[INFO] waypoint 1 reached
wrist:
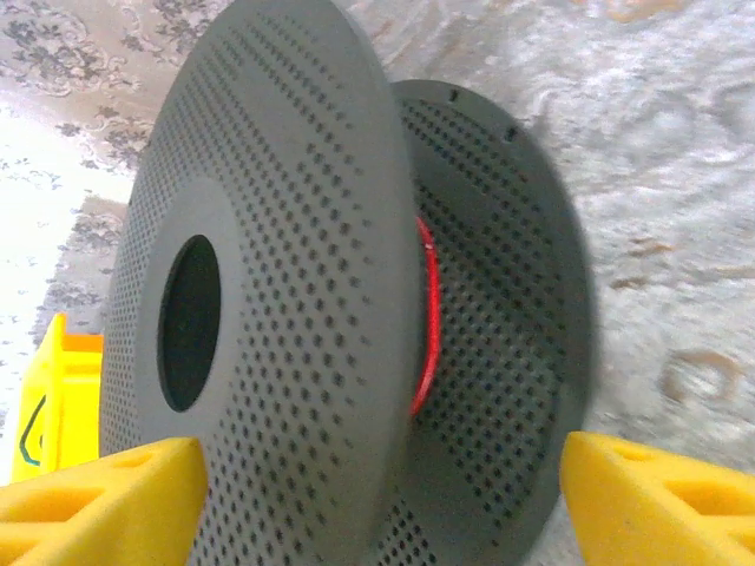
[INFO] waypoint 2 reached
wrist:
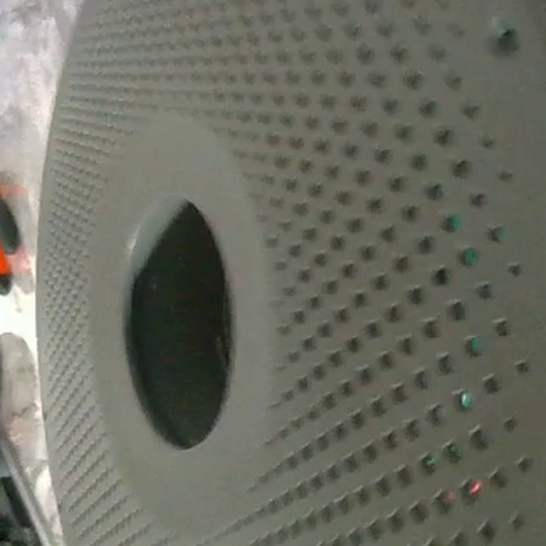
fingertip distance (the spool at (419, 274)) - 3.9 cm
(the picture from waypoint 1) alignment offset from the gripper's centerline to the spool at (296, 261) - 1.8 cm to the left, 3.6 cm up
